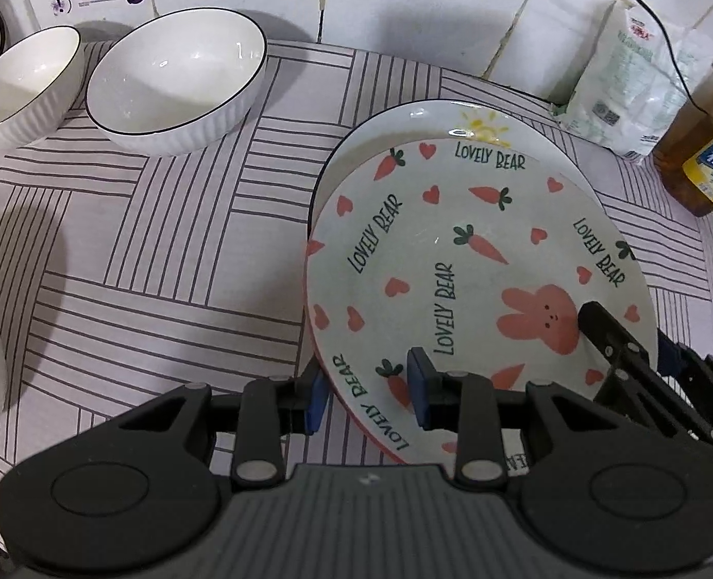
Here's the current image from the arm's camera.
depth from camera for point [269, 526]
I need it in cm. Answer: 4.9
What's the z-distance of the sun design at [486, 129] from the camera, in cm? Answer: 23.9
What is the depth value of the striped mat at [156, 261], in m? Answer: 0.213
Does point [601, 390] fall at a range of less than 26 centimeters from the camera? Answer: yes
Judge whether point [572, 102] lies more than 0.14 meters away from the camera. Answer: yes
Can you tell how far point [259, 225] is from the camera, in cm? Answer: 22.7
